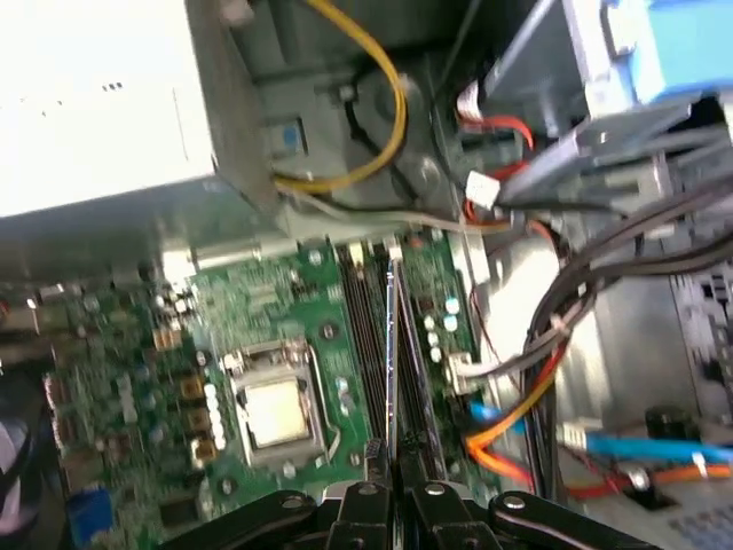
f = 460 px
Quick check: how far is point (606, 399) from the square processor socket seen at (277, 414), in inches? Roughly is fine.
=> 8 inches
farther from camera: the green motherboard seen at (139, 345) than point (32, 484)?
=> yep
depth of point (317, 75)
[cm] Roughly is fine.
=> 28 centimetres
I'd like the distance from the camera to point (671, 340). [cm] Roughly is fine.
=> 29 centimetres
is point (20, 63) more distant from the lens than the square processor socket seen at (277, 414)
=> nope
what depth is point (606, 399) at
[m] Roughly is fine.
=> 0.29 metres
